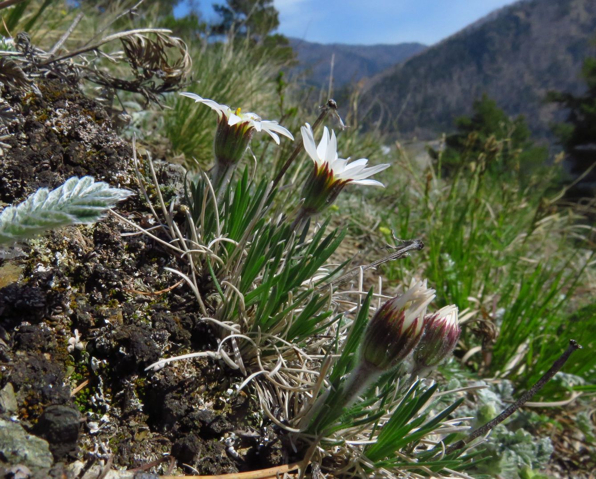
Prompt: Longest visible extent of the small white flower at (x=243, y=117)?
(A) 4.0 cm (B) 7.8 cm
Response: A

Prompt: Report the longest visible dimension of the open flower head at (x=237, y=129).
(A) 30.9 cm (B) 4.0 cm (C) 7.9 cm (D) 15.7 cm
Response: B

